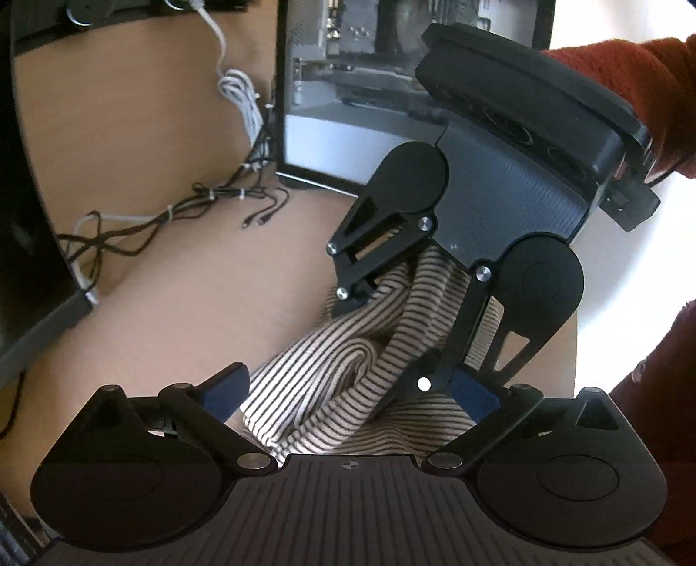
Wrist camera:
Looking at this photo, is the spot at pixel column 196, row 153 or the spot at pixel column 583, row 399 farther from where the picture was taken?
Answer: spot at pixel column 196, row 153
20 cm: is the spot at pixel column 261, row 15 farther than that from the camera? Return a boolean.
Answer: True
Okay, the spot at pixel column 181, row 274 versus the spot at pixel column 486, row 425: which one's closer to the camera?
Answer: spot at pixel column 486, row 425
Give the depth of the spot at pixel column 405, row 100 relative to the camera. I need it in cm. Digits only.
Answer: 34.8
